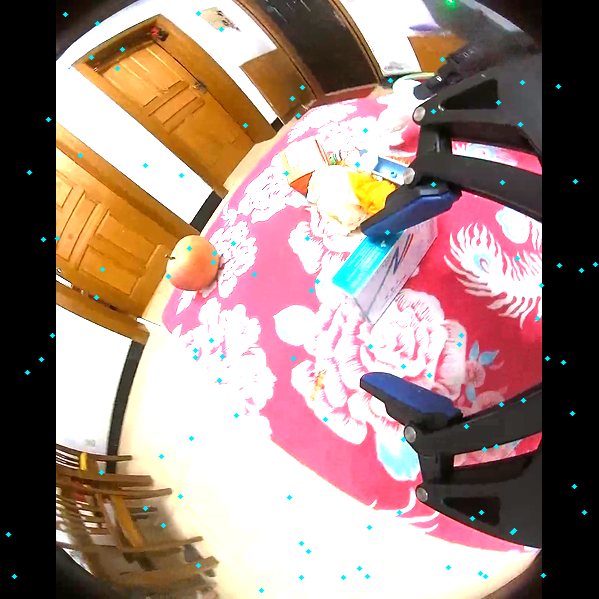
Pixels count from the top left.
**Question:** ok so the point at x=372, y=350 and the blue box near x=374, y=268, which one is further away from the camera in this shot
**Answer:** The point at x=372, y=350.

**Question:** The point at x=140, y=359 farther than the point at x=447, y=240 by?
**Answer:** About 1298 mm.

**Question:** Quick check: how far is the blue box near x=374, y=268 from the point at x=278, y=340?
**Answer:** About 104 mm.

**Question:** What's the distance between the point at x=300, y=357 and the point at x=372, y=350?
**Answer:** About 56 mm.

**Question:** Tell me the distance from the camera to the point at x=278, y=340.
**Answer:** About 189 mm.

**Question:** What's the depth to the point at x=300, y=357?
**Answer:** About 173 mm.

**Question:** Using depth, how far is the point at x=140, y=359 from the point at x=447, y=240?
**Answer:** About 1975 mm.

